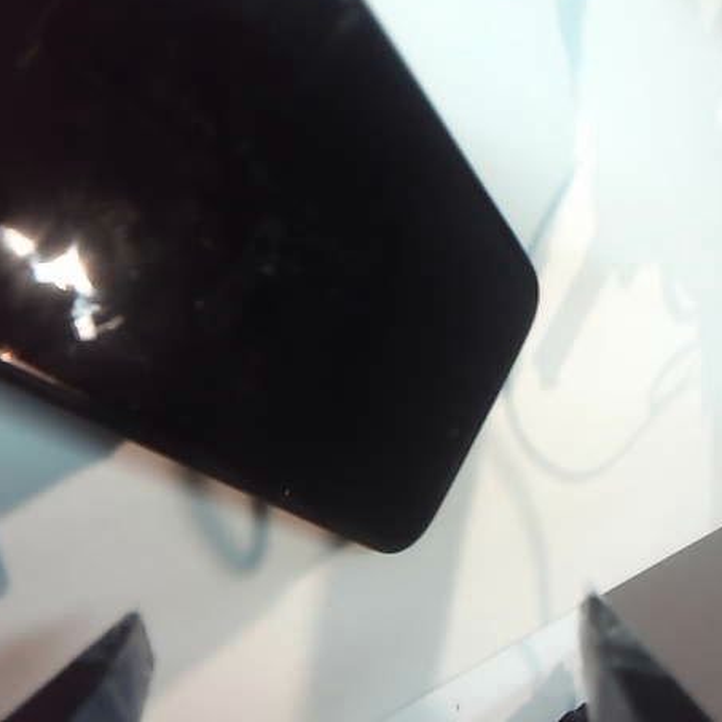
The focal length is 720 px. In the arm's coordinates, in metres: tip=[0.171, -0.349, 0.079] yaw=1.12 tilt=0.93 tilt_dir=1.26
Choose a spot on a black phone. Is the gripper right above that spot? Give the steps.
Black phone: pixel (203, 220)
Spot straight below the gripper: (137, 489)
Gap right in the picture ≈ 0.010 m
Gap up in the picture ≈ 0.046 m
Picture right, in the arm's axes = (cos(yaw), sin(yaw)) = (cos(1.12), sin(1.12)) = (0.436, 0.900)
Picture up, in the arm's axes = (-sin(yaw), cos(yaw)) = (-0.900, 0.436)
Move = gap right × picture right + gap up × picture up = 0.010 × (0.436, 0.900) + 0.046 × (-0.900, 0.436) = (-0.037, 0.029) m
Goal = tip + move = (0.171, -0.349) + (-0.037, 0.029) = (0.134, -0.320) m
Length of the move = √((-0.037)² + 0.029²) = 0.047 m
Lined up (within 0.02 m)? 0.047 ≥ 0.02, so no
